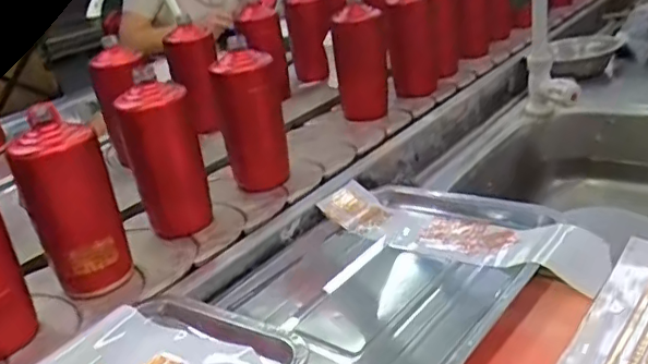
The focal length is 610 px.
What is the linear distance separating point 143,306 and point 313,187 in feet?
0.919

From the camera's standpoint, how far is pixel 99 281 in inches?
24.72

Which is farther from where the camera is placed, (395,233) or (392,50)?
(392,50)

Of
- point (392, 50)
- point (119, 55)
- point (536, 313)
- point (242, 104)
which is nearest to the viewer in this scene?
point (536, 313)

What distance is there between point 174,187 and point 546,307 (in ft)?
1.347

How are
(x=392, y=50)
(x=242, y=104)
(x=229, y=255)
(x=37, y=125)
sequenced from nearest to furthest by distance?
(x=37, y=125)
(x=229, y=255)
(x=242, y=104)
(x=392, y=50)

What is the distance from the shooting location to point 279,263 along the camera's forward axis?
670 mm

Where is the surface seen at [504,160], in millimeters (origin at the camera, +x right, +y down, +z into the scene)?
(288, -34, 980)

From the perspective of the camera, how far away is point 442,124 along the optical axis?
3.090 feet

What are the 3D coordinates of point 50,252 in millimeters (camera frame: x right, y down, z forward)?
(-271, 70, 609)

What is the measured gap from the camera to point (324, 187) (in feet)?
2.413

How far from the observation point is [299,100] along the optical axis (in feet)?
3.929

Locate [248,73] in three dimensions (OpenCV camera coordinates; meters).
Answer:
(-0.092, -0.132, 0.748)

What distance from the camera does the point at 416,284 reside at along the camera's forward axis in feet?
2.099

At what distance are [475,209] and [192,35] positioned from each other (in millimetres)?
550

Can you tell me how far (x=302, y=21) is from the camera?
1.184m

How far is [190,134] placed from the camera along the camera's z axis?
68.0 centimetres

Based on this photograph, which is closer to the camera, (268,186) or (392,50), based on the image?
(268,186)

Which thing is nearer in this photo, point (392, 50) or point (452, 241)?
point (452, 241)

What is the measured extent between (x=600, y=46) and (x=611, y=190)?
31.7cm

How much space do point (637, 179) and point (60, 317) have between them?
84.7cm

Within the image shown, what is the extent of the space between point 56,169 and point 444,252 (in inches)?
15.27

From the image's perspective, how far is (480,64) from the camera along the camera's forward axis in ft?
3.701
